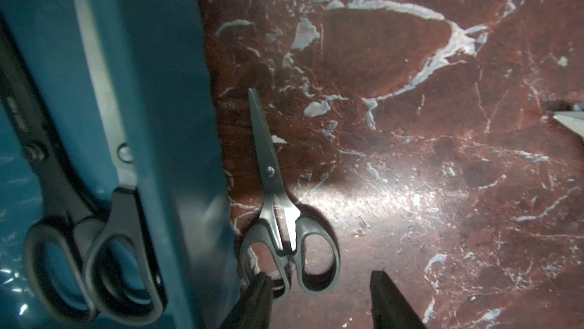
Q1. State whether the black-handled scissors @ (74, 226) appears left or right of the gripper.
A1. Left.

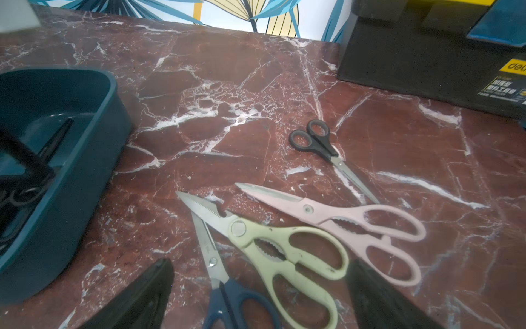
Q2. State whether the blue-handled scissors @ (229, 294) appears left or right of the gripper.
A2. Left.

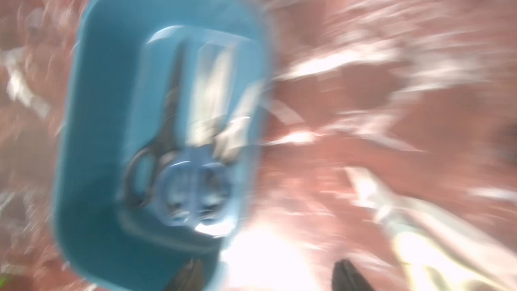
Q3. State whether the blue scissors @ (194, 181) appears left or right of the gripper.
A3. Left.

